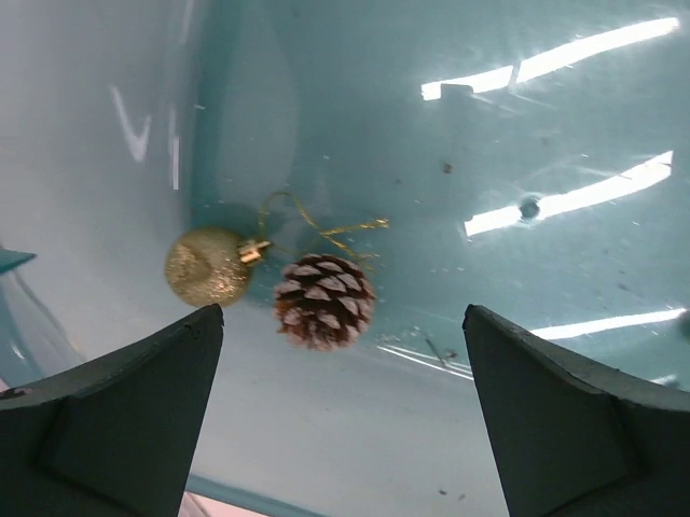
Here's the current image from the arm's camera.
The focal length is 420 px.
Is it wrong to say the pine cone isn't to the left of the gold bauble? no
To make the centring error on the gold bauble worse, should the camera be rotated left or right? right
